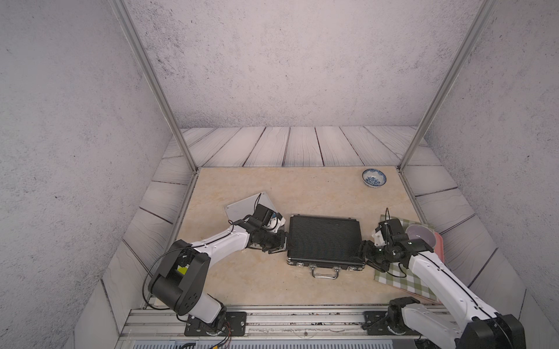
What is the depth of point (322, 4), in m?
0.721
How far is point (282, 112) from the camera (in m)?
1.024
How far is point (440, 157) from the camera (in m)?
0.972
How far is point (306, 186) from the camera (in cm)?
115.6
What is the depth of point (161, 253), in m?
0.960
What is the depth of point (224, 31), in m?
0.777
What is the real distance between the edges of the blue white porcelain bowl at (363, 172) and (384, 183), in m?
0.120
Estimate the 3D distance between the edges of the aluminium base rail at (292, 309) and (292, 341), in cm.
9.2
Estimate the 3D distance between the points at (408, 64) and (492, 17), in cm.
25.2
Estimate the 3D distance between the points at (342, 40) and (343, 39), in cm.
0.7
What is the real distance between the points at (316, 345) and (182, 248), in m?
0.553
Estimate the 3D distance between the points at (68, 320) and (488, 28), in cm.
150.0
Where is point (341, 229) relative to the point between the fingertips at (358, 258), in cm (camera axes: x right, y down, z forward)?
-4.1, -8.7, 9.3
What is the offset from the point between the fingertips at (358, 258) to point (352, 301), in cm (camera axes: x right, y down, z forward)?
-3.5, 14.6, -3.4
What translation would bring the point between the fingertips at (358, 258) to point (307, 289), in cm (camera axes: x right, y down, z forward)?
-19.5, 11.5, -0.4
